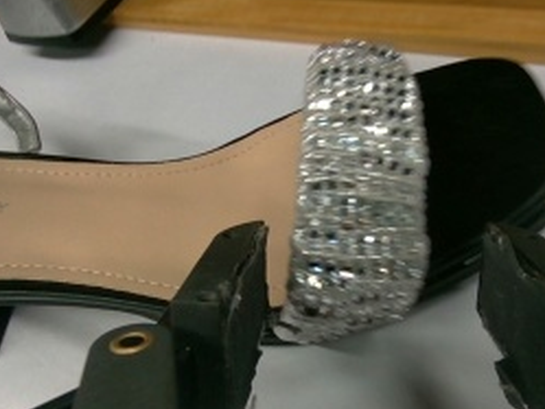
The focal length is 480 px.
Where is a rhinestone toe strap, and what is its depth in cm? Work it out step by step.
Pixel: (362, 195)
Edges: (299, 188), (425, 205)
Size in the image = √((425 − 299)² + (205 − 188)²) = 127 px
Real size ≈ 2.9 cm
Depth = focal length × real size ÷ size in the image = 480 × 2.9 ÷ 127 = 11.0 cm
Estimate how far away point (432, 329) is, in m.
0.14
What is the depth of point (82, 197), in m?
0.14
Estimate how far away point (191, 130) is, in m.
0.20
